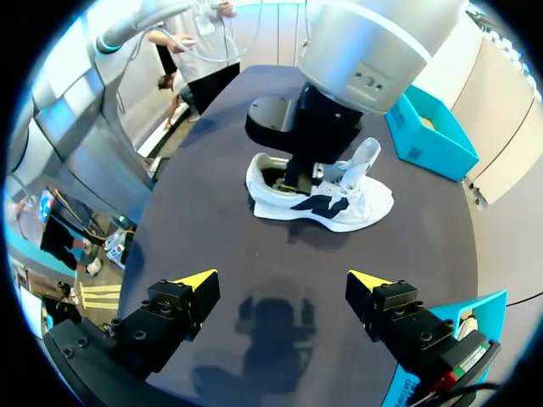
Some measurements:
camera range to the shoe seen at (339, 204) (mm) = 292
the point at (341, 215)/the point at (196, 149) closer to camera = point at (341, 215)
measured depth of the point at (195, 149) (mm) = 434
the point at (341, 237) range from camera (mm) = 331
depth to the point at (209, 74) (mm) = 689
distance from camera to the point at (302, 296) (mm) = 285
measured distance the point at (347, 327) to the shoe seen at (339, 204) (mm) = 226
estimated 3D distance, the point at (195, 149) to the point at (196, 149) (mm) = 3
